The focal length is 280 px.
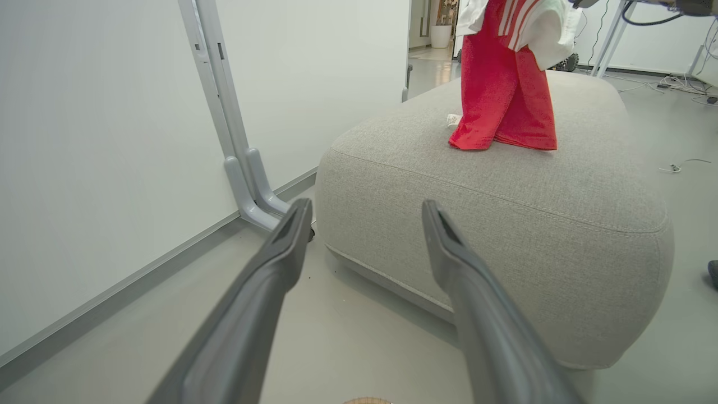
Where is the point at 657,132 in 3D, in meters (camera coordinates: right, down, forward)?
(1.686, -0.347, 1.463)

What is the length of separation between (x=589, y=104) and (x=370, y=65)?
2.560ft

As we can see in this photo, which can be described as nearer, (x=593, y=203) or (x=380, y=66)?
(x=593, y=203)

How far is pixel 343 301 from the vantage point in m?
0.611

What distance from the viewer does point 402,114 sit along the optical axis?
577 millimetres

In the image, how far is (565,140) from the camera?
0.434 metres

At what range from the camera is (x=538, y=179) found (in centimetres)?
36.3

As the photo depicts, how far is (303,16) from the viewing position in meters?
0.781

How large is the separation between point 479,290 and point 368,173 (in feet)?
1.306

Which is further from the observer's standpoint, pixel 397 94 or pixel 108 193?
pixel 397 94

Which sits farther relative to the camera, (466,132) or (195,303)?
(195,303)

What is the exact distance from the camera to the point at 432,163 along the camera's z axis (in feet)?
1.385

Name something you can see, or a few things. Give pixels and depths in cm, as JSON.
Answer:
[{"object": "grey frame leg", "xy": [247, 185], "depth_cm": 77.0}, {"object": "seat", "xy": [505, 213], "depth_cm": 35.7}]

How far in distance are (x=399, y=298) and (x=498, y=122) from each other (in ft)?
1.376

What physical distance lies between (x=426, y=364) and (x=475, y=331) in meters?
0.520

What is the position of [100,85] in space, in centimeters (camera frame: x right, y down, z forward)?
(-45.4, -19.0, 45.7)

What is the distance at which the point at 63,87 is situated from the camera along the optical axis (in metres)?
0.417

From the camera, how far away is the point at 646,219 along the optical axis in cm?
31.0
